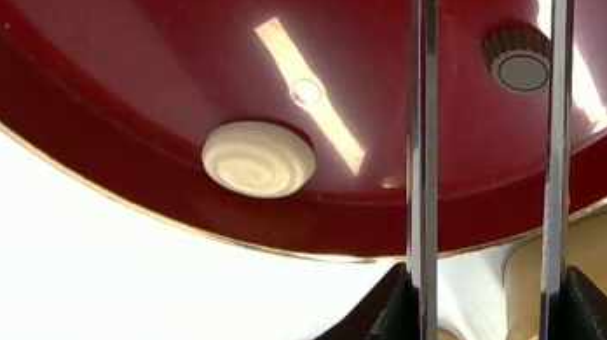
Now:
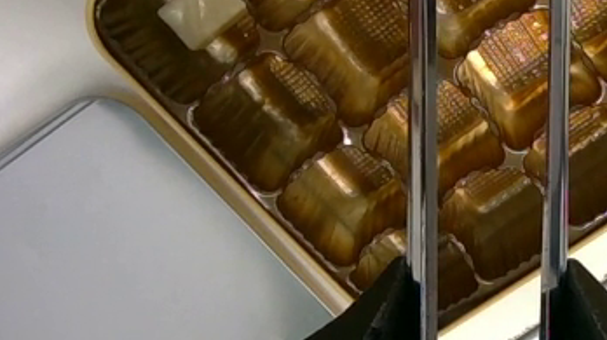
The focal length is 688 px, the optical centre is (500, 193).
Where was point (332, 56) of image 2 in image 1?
out of view
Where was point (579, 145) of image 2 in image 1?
out of view
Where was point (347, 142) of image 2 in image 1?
out of view
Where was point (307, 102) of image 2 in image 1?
out of view
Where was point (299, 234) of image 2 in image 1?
out of view
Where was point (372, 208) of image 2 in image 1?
out of view
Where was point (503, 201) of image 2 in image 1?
out of view
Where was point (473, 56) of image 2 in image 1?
out of view
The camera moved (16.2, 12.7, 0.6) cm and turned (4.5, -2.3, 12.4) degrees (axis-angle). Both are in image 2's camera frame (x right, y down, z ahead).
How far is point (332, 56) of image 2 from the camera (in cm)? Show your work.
Match in image 1: out of view, so can't triangulate
Estimated depth ≈ 25.1 cm
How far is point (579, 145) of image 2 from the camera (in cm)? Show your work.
Match in image 1: out of view, so can't triangulate
Estimated depth ≈ 28.6 cm
